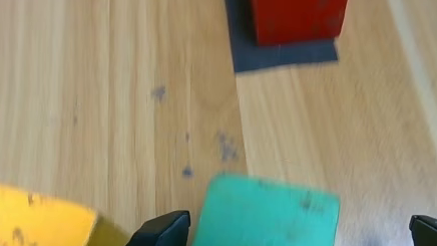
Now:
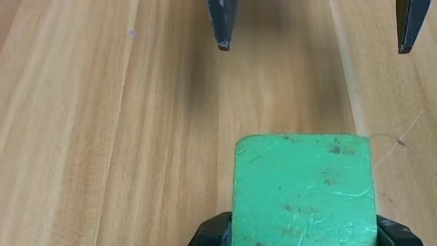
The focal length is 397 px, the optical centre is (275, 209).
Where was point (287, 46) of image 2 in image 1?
out of view
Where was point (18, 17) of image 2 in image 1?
out of view
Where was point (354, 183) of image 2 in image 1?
moved
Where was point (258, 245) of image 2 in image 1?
moved
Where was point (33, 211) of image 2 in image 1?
[47, 5]
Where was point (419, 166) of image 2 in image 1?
out of view
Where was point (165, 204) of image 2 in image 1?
out of view
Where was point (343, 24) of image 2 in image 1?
out of view
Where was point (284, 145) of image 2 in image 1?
moved
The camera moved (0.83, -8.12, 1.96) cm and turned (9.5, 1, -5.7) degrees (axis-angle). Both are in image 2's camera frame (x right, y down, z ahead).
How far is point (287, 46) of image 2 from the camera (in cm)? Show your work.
Same point in image 1: out of view, so can't triangulate
Depth by eye ≈ 26.2 cm
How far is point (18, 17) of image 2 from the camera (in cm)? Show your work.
Same point in image 1: out of view, so can't triangulate
Depth by eye ≈ 26.3 cm
